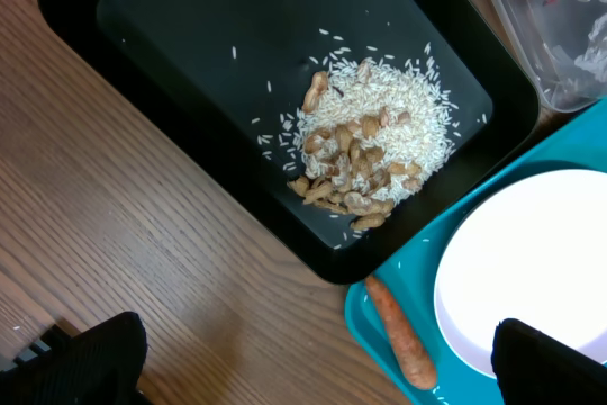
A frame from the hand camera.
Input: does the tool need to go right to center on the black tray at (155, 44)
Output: no
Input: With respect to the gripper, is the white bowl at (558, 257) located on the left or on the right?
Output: right
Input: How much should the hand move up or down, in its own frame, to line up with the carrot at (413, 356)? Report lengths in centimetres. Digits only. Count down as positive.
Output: 16.7
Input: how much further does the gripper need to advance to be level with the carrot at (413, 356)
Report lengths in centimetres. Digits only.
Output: 13.8
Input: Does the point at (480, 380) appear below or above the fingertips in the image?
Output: below
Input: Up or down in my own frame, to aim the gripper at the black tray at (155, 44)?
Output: up
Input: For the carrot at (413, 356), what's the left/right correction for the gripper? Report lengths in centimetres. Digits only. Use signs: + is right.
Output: 7.5
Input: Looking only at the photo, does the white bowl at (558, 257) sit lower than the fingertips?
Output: no
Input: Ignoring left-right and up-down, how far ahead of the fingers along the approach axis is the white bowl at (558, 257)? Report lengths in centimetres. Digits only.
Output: 17.8
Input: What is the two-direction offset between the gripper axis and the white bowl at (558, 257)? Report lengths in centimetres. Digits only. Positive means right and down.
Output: [19.6, 9.9]
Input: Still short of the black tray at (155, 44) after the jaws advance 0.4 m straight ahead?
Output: no
